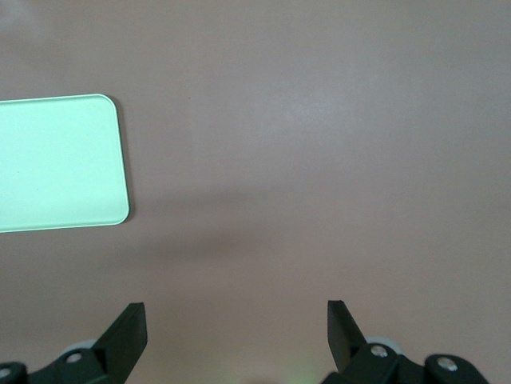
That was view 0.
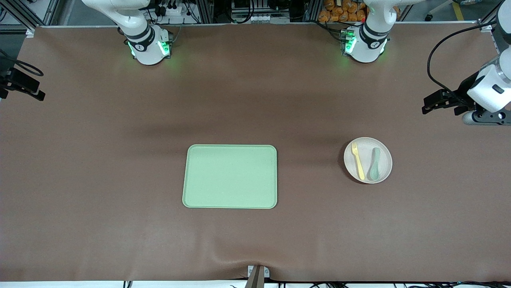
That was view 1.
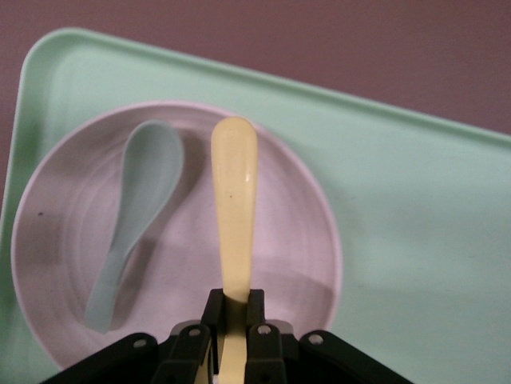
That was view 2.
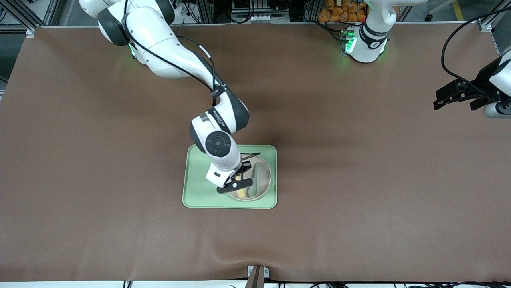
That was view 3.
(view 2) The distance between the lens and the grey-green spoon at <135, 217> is 7.3 in.
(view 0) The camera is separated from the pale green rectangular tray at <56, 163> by 24.9 in.
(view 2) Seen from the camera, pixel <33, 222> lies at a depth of 7.4 in.
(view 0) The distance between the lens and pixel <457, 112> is 24.2 in.
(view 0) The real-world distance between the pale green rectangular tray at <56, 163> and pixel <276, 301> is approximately 21.6 in.
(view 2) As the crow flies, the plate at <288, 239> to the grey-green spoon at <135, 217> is 3.8 in.
